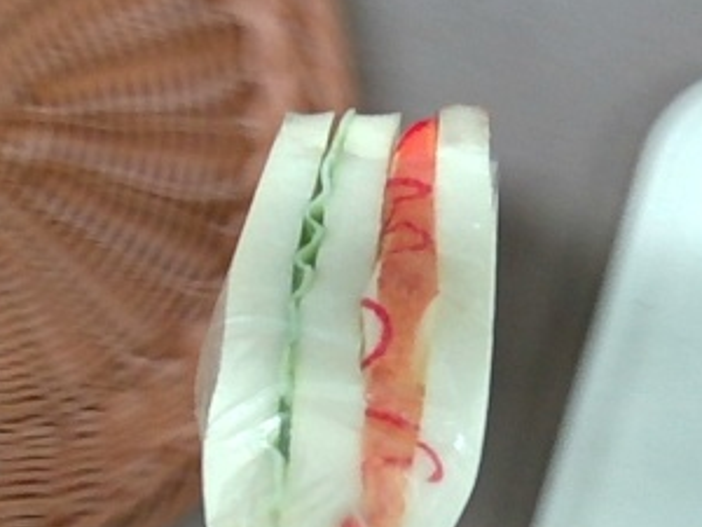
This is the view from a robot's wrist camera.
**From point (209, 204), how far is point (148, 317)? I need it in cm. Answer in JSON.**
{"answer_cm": 4.5}

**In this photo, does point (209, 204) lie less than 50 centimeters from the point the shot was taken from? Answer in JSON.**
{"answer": true}

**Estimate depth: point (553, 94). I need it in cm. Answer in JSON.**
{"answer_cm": 28.9}

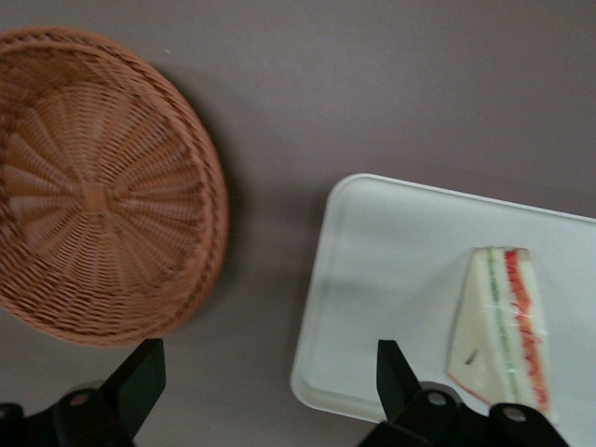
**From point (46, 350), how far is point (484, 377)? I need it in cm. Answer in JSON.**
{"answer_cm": 49.0}

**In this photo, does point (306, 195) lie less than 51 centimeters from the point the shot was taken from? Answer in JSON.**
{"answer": true}

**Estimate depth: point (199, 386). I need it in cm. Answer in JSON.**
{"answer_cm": 42.6}

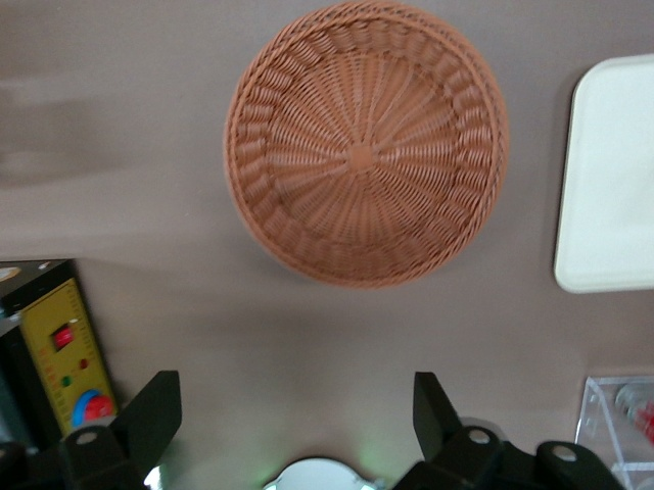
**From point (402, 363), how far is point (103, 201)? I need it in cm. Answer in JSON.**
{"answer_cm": 45.4}

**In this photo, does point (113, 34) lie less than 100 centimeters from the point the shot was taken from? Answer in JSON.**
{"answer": true}

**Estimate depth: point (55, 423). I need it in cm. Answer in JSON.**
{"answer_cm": 48.8}

